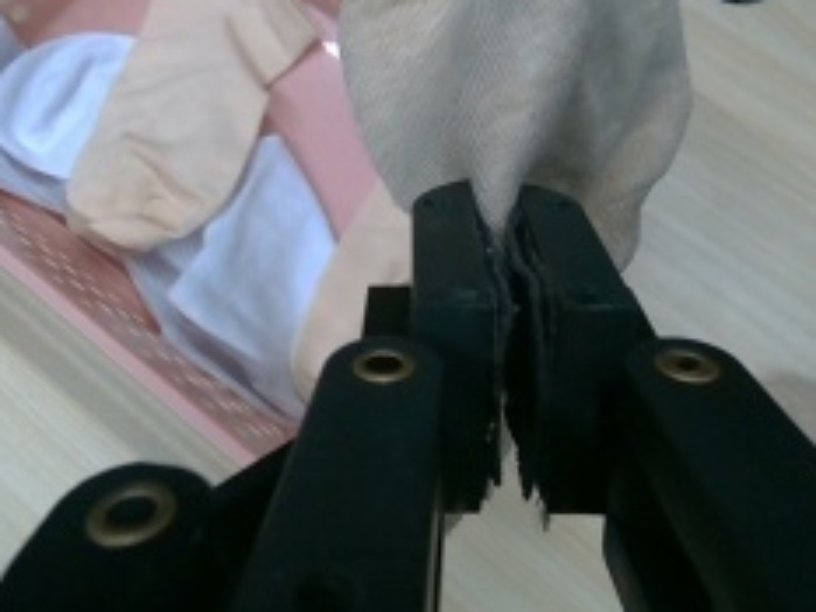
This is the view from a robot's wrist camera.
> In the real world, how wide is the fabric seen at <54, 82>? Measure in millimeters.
46 mm
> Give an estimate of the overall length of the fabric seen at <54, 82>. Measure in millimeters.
67 mm
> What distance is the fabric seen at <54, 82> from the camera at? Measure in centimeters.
36.0 cm
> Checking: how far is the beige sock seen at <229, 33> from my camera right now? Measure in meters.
0.372 m
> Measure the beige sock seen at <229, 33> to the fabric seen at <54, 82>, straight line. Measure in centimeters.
8.5 cm
